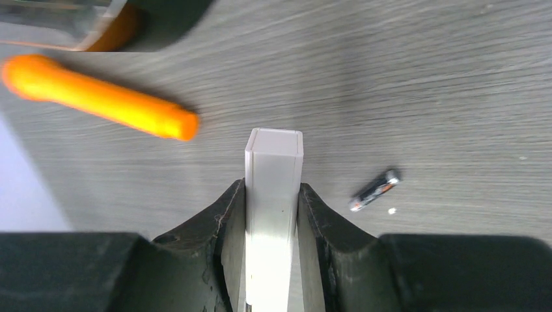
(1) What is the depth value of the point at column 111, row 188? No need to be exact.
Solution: The estimated depth of the point at column 111, row 188 from the camera is 15 in.
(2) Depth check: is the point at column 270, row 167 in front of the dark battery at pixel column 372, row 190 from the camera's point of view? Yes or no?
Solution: Yes.
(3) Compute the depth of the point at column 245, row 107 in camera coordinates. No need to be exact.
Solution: The camera is separated from the point at column 245, row 107 by 9 in.
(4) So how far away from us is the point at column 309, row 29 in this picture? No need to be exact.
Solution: In this image, the depth of the point at column 309, row 29 is roughly 7 in.
